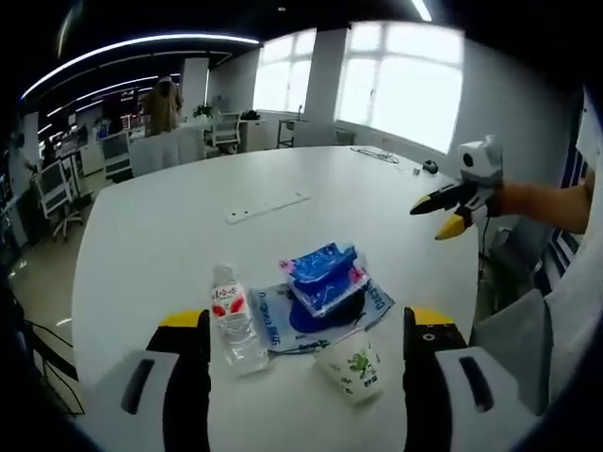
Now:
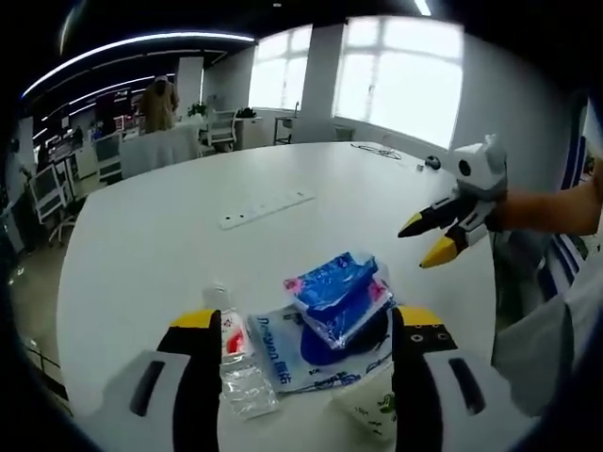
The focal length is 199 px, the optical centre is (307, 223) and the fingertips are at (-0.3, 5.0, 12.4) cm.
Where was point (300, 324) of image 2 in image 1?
[290, 298]
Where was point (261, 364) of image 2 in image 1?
[257, 328]
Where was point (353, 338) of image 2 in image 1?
[333, 310]
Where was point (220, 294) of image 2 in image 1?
[227, 272]
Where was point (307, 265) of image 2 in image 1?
[300, 252]
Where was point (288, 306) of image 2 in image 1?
[282, 284]
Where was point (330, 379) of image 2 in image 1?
[312, 345]
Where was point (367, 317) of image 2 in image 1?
[347, 295]
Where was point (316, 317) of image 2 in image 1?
[301, 288]
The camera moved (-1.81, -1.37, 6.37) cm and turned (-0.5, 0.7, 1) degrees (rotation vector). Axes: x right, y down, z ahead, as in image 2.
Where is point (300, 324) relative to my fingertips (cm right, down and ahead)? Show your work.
Match in image 1: (290, 298)
Lens distortion: too large to triangulate
Depth ≈ 23.3 cm
Right of the camera ≈ -0.9 cm
Down from the camera ≈ 13.0 cm
Offset = (right, down, depth) - fingertips = (-0.9, 13.0, 23.3) - (-0.3, 5.0, 12.4) = (-0.6, 8.0, 10.9) cm
Between the fingers? no
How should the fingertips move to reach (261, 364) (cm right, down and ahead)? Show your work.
Match in image 1: (257, 328)
Lens distortion: too large to triangulate
Depth ≈ 16.4 cm
Right of the camera ≈ -4.7 cm
Down from the camera ≈ 14.6 cm
Offset = (right, down, depth) - fingertips = (-4.7, 14.6, 16.4) - (-0.3, 5.0, 12.4) = (-4.4, 9.6, 4.0) cm
Between the fingers? no
